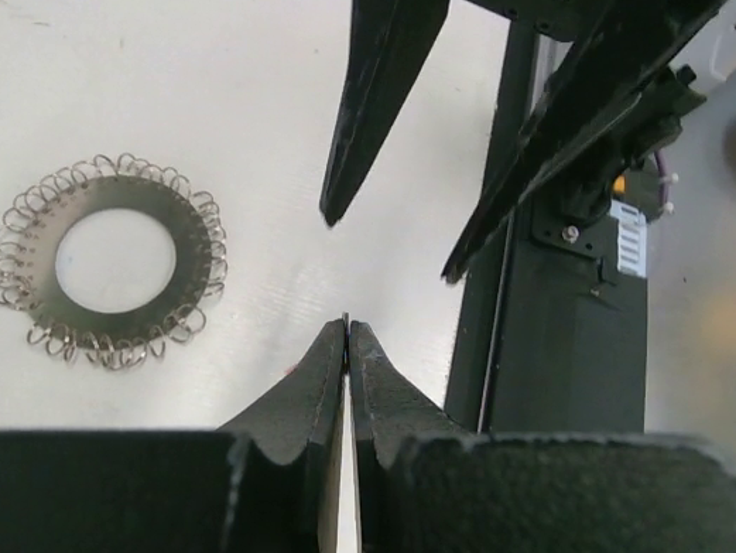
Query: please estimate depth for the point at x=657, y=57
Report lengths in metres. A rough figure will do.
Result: 0.11 m or so.
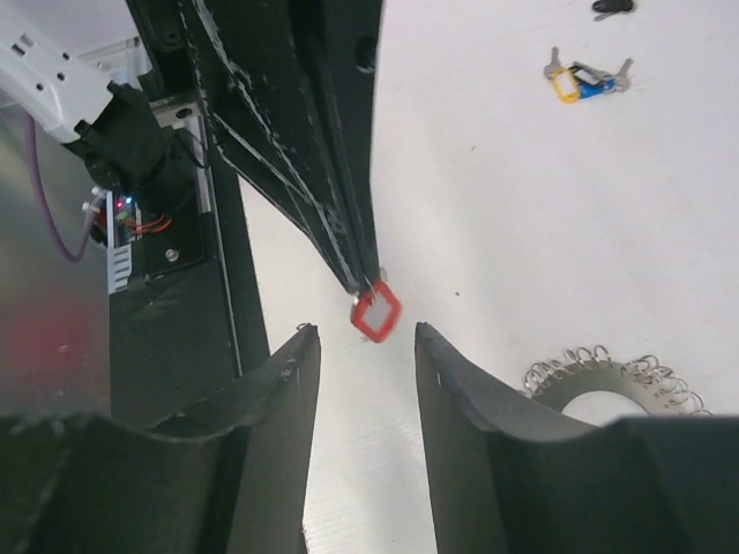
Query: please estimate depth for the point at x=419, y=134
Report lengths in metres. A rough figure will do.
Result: 0.53 m or so.
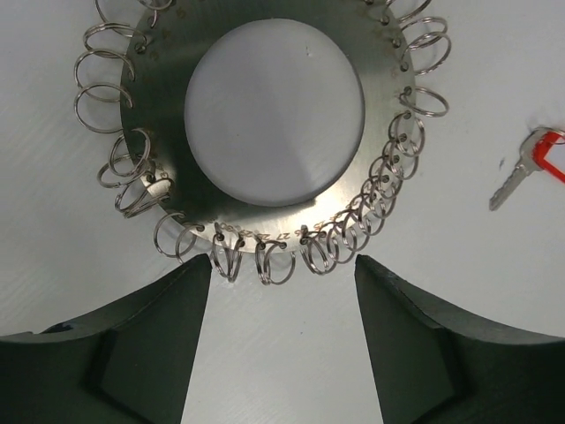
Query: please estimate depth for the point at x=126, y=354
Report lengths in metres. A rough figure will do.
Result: 0.07 m or so.
